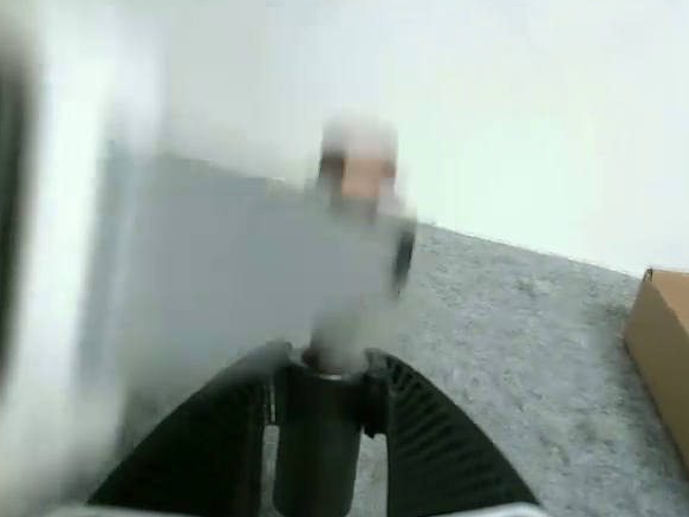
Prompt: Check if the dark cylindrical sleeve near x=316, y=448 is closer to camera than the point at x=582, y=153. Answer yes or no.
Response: yes

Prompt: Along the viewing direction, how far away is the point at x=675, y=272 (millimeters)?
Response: 309 millimeters

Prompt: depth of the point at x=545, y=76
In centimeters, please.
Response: 41 centimeters

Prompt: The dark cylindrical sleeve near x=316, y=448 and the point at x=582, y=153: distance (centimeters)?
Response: 37 centimeters

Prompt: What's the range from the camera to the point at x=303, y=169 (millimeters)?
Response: 552 millimeters

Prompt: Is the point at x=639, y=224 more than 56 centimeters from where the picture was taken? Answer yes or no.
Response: no

